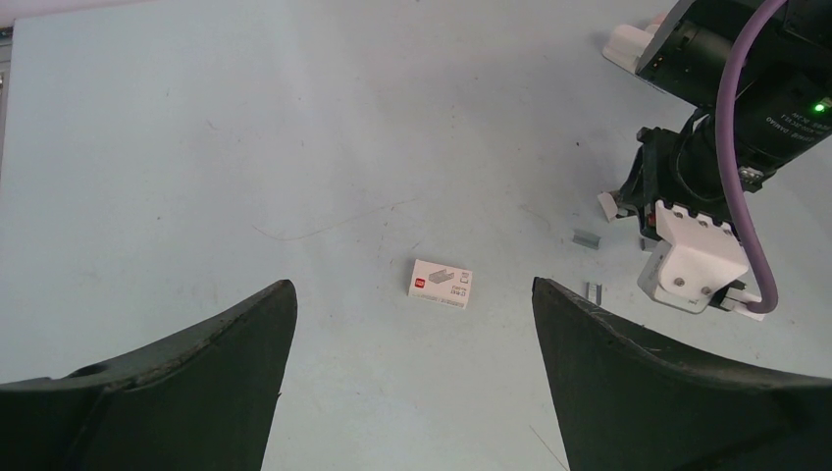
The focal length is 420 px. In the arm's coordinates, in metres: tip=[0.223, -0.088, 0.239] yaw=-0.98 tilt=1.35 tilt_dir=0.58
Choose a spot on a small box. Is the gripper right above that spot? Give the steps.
Small box: pixel (441, 284)
Where the gripper would land: (401, 381)
Offset right in the image ≈ 0.034 m
Offset up in the image ≈ 0.083 m
Image right, in the arm's axes = (cos(yaw), sin(yaw)) = (cos(-0.98), sin(-0.98)) = (0.557, -0.830)
Image up, in the arm's axes = (-sin(yaw), cos(yaw)) = (0.830, 0.557)
Move = offset right · image right + offset up · image up = 0.034 · (0.557, -0.830) + 0.083 · (0.830, 0.557) = (0.088, 0.018) m
Target = tip + move = (0.223, -0.088) + (0.088, 0.018) = (0.311, -0.070) m
Distance to move = √(0.088² + 0.018²) = 0.090 m
Lined up (within 0.02 m)? 0.090 ≥ 0.02, so no
